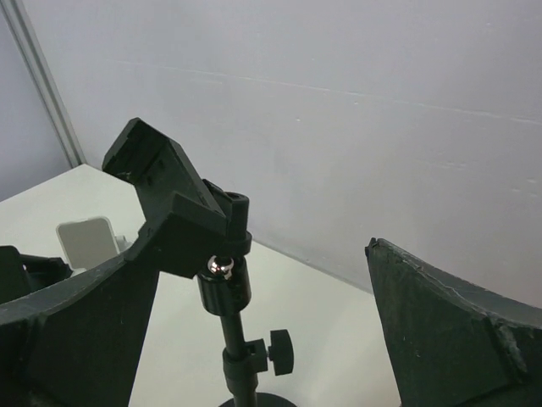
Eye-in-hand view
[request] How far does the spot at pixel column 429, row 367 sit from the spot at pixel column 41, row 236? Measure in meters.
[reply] 0.653 meters
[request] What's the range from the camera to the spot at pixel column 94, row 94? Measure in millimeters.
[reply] 662 millimeters
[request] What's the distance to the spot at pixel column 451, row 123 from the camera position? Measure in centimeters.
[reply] 31.6 centimeters
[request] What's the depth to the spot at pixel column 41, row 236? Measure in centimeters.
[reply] 59.5 centimeters
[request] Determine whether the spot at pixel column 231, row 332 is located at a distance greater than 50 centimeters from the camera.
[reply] No
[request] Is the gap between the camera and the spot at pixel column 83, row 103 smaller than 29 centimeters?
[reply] No
